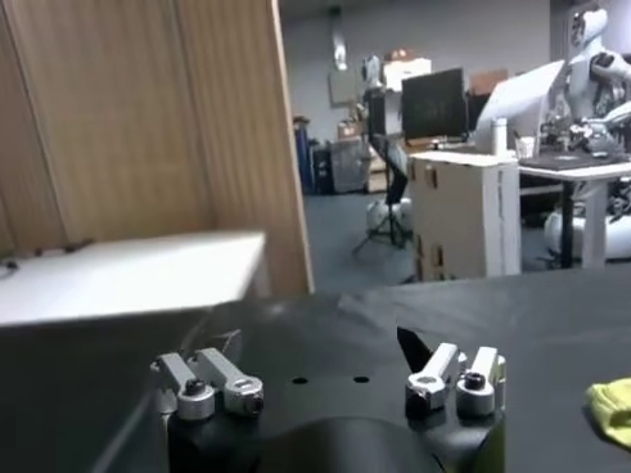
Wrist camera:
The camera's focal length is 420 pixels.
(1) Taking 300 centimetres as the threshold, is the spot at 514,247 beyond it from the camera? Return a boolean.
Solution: False
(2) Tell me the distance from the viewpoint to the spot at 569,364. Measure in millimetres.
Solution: Roughly 420 millimetres.
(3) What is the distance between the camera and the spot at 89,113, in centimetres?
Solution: Roughly 131.8 centimetres.
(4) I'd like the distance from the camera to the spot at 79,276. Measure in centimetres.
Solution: Roughly 93.6 centimetres.
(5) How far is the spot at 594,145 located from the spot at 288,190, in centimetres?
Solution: Roughly 219.5 centimetres.
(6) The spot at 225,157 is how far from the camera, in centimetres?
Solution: Roughly 131.5 centimetres.
